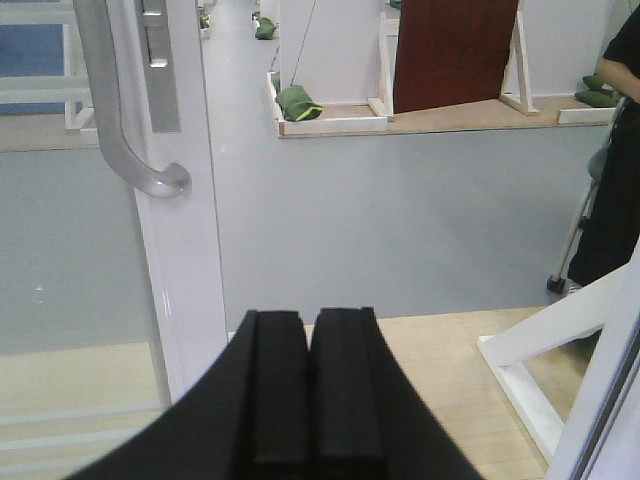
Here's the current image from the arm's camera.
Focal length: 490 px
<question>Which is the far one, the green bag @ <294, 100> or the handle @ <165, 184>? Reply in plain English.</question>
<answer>The green bag is the more distant one.</answer>
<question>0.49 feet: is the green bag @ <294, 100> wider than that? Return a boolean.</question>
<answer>true</answer>
